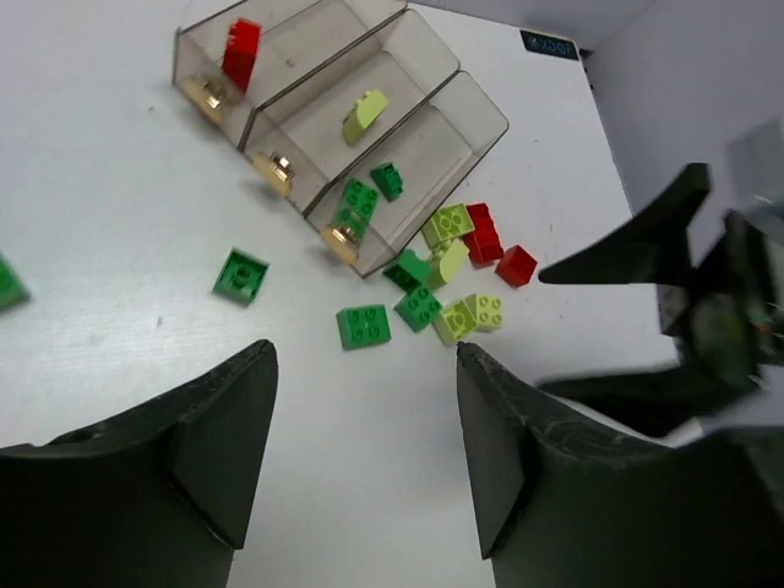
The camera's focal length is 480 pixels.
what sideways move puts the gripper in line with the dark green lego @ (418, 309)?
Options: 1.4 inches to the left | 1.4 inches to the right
1.4 inches to the right

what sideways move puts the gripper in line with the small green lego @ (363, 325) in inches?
0.5 inches to the left.

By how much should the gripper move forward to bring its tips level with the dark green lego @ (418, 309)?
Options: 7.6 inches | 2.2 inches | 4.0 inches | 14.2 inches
7.6 inches

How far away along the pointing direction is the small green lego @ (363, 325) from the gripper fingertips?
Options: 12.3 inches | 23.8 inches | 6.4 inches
6.4 inches

